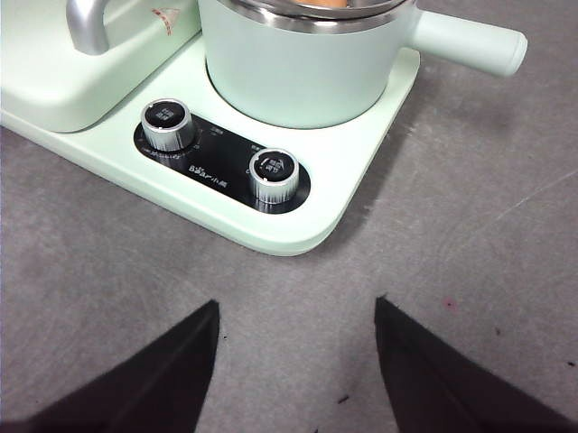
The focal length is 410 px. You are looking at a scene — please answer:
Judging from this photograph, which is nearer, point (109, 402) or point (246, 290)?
point (109, 402)

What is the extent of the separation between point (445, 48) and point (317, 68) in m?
0.100

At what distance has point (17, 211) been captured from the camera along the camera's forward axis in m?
0.318

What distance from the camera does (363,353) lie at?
0.921 ft

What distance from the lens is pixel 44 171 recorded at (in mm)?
340

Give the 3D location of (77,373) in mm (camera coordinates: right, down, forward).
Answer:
(-140, 101, 261)

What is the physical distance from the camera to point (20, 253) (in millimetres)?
300

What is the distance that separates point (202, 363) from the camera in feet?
0.342

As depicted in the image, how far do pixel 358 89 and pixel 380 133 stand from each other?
0.040 meters

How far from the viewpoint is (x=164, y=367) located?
0.083 m

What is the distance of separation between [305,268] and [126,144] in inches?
6.22

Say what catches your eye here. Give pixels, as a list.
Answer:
- potato (336, 4)

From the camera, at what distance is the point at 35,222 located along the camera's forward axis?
31.5cm

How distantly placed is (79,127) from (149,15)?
103 millimetres

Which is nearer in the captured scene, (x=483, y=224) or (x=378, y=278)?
(x=378, y=278)

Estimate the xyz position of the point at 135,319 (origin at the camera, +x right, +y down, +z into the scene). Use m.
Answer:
(-0.110, 0.072, 0.281)

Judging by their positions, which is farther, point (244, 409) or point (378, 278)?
point (378, 278)

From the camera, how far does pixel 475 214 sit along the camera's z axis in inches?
13.74
